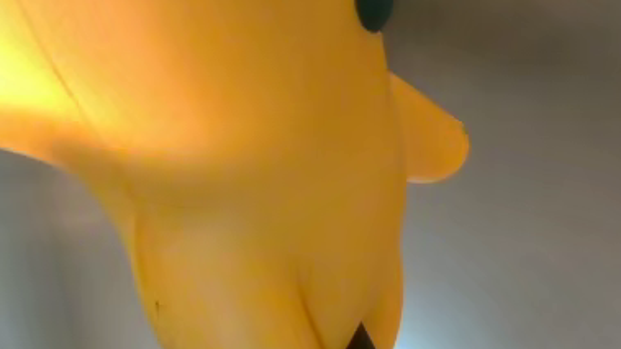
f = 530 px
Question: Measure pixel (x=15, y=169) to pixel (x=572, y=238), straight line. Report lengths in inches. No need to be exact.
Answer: 11

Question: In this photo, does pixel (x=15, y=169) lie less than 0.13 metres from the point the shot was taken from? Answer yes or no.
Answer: No.

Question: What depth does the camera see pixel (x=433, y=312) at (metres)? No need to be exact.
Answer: 0.26

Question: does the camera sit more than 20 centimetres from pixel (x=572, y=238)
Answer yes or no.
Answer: Yes.

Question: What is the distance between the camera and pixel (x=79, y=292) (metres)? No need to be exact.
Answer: 0.28

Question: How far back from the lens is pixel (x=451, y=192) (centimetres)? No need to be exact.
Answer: 25

